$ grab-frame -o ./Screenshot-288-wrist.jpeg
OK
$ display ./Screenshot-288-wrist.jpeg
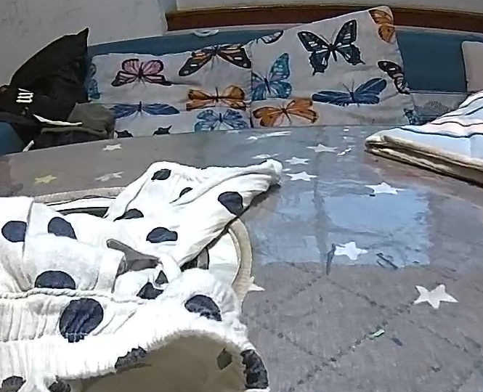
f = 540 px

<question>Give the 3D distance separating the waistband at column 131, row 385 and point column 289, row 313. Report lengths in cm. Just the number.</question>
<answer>10.7</answer>
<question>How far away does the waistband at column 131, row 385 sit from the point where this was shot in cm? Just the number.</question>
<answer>19.9</answer>
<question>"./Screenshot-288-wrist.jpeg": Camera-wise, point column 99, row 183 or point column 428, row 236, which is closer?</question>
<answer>point column 428, row 236</answer>
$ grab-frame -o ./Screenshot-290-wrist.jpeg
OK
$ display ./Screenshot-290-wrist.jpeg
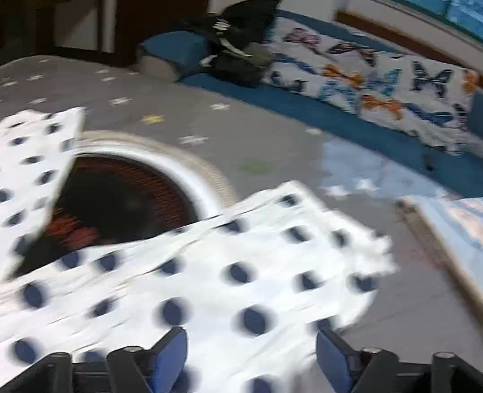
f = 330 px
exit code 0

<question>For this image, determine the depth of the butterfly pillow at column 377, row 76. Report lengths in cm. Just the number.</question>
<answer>158.7</answer>
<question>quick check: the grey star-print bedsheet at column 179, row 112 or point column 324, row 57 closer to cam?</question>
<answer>grey star-print bedsheet at column 179, row 112</answer>
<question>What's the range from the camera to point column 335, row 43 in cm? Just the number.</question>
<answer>164.1</answer>
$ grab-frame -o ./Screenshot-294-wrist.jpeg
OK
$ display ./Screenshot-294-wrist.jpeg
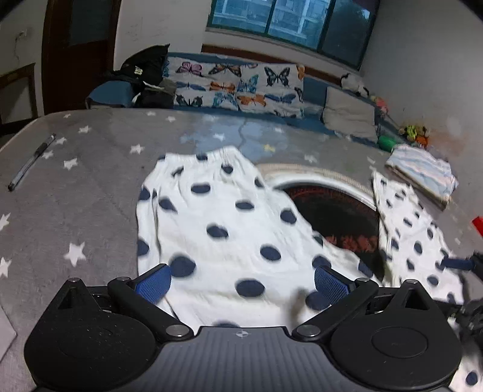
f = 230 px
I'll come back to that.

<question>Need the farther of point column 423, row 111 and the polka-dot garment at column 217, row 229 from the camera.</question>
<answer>point column 423, row 111</answer>
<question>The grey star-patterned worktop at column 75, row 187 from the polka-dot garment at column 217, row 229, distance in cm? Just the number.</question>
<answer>17.2</answer>
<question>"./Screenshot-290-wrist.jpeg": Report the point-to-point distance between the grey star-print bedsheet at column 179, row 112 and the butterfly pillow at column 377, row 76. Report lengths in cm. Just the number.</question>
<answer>148.5</answer>
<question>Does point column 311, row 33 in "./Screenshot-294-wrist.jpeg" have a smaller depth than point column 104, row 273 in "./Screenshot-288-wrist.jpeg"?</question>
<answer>nope</answer>
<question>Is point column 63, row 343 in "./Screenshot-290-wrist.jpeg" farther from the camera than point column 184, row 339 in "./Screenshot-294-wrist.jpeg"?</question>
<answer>yep</answer>
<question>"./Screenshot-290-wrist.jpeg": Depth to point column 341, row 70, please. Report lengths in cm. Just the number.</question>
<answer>163.5</answer>
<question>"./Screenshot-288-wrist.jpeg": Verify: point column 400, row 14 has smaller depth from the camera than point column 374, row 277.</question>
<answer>nope</answer>
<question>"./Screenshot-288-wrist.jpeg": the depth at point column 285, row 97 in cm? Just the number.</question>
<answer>196.4</answer>
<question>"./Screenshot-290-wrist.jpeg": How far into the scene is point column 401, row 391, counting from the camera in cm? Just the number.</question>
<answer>7.2</answer>
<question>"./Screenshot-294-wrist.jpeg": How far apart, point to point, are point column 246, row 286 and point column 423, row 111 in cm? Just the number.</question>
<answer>249.6</answer>
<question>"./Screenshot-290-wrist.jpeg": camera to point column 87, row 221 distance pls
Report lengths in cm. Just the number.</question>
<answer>26.3</answer>
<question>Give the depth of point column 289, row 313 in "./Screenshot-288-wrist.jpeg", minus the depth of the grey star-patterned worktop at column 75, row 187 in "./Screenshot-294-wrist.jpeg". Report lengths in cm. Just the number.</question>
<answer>8.0</answer>
